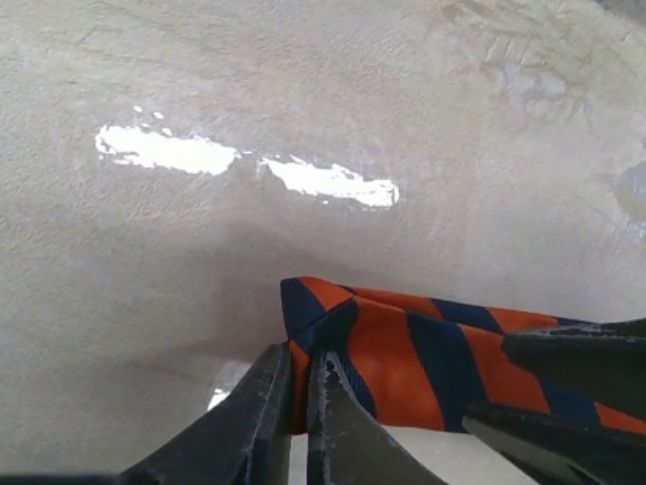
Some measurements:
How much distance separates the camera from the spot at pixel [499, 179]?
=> About 21.0 cm from the camera.
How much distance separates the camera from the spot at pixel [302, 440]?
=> About 8.8 cm from the camera.
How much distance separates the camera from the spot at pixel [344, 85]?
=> About 18.3 cm from the camera.
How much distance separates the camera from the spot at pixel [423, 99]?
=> About 19.5 cm from the camera.
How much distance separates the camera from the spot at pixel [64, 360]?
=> About 15.3 cm from the camera.
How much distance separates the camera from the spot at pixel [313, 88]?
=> About 17.9 cm from the camera.
